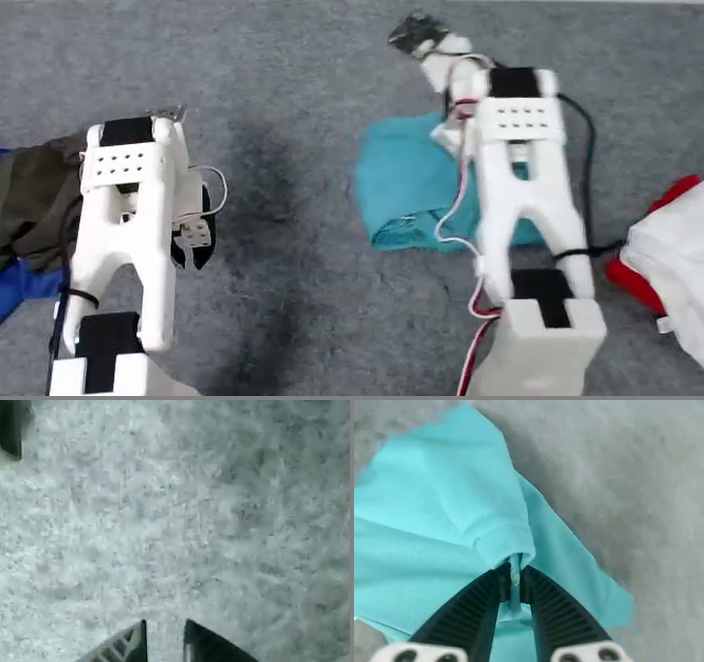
Operator: Quick one: depth of the surface at (167, 642)?
Options: 183 millimeters | 367 millimeters | 260 millimeters | 520 millimeters
Robot: 183 millimeters
Operator: Find the depth of the surface at (41, 434).
Options: 276 millimeters | 137 millimeters
Robot: 137 millimeters
Operator: Can you tell how much farther the camera is from the surface at (86, 628) than from the surface at (248, 419)?
Options: 71 millimeters | 46 millimeters
Robot: 46 millimeters
Operator: Estimate how far the surface at (86, 628) lies from the surface at (127, 529) in the physical scene.
Options: 77 millimeters | 50 millimeters
Robot: 50 millimeters
